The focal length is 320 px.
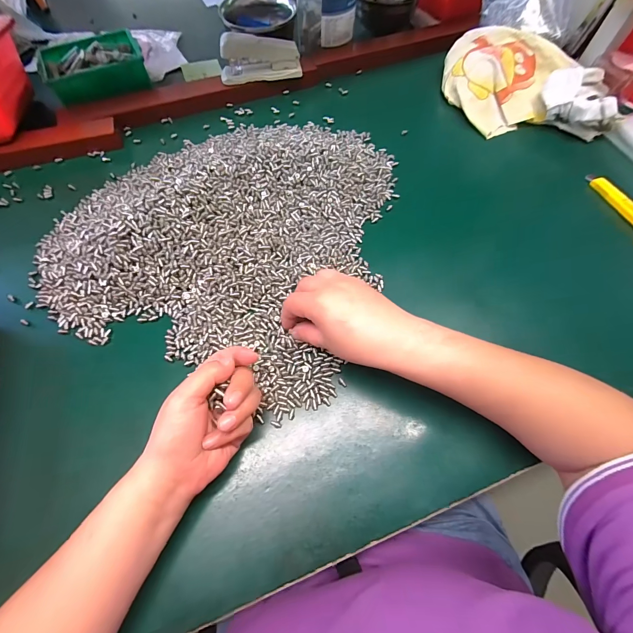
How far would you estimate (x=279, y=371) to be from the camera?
1.041 ft

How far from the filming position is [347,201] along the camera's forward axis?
1.353ft

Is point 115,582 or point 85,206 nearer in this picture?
point 115,582

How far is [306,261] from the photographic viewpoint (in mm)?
374

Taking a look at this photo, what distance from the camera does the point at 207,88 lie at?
512 mm

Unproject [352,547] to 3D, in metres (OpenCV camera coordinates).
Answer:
(0.029, 0.189, 0.258)

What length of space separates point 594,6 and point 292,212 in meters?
0.551

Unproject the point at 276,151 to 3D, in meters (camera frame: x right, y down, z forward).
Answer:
(-0.053, -0.219, 0.418)

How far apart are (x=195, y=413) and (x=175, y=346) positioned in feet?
0.380

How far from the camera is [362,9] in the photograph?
57.8 centimetres

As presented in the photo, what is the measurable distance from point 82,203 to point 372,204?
38.3 centimetres

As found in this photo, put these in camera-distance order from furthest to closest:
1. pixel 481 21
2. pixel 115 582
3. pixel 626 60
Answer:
pixel 481 21 → pixel 626 60 → pixel 115 582

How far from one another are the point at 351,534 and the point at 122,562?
0.168 m

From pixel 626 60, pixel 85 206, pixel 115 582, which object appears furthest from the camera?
pixel 626 60

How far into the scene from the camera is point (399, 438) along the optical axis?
0.957 feet

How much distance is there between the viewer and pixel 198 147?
1.535 ft

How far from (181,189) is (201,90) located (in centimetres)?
25.5

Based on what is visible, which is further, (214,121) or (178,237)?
(214,121)

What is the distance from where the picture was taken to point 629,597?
17.6 centimetres

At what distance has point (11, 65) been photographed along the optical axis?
450mm

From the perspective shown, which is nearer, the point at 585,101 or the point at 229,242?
the point at 229,242

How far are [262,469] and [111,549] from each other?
116mm

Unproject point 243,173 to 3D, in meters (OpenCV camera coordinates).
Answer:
(-0.096, -0.187, 0.413)
